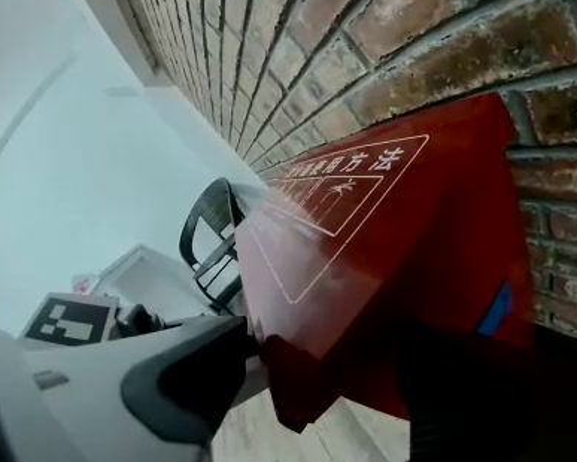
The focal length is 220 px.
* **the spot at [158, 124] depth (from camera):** 50in.
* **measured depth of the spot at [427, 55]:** 5in.
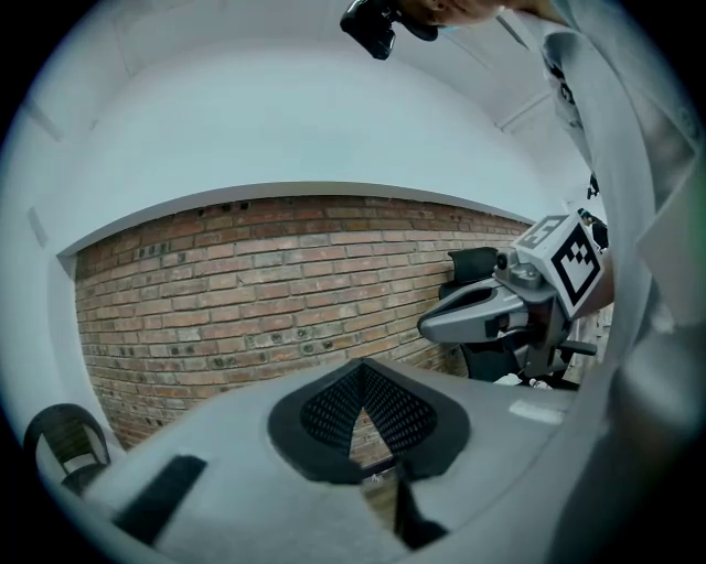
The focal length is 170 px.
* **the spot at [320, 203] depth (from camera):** 26in.
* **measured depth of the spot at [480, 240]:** 37in.
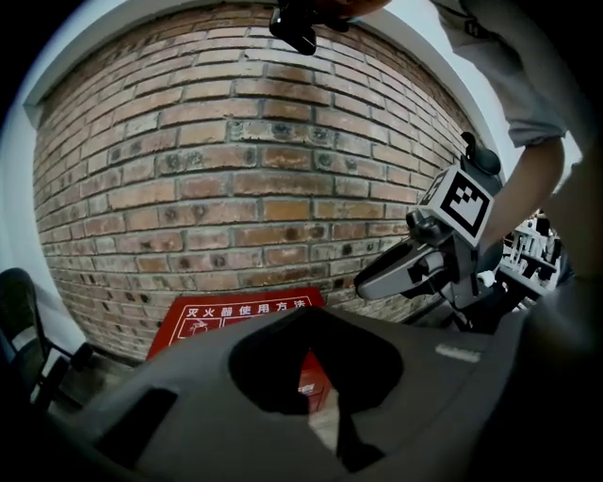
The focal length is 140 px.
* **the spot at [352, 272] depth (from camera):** 18in.
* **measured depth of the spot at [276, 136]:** 11in.
